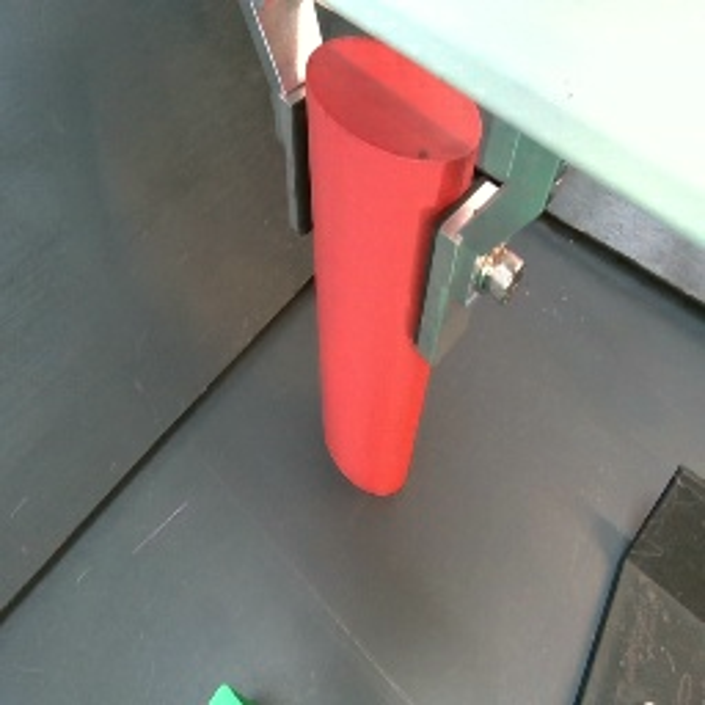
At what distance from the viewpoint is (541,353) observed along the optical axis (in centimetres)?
26.2

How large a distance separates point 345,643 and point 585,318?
20.9cm

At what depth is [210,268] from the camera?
23.9 centimetres

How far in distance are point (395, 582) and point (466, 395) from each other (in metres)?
0.09

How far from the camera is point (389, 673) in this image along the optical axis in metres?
0.19

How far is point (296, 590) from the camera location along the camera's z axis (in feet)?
0.66

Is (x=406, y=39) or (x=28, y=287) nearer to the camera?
(x=406, y=39)

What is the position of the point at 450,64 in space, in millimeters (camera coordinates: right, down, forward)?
(19, -39, 76)

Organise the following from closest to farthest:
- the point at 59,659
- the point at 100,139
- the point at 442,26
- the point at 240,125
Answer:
the point at 442,26, the point at 59,659, the point at 100,139, the point at 240,125

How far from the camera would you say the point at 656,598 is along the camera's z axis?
0.636ft

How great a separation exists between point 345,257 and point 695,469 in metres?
0.22

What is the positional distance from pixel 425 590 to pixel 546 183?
0.15 m

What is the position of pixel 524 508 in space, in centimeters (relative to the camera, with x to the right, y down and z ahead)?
(9.2, 5.8, 21.9)

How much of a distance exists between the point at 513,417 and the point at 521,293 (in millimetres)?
74

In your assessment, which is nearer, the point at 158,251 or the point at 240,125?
the point at 158,251

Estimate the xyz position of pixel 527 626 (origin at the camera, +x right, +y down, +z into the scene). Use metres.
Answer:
(0.083, 0.092, 0.194)

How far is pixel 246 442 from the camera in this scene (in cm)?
23.4

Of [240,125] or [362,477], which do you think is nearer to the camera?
[362,477]

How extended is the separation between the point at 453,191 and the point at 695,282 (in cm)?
24.4

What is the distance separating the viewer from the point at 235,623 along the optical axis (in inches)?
7.63

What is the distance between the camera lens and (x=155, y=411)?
224 millimetres

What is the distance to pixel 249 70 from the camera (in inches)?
9.90

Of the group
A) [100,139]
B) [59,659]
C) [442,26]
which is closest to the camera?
[442,26]
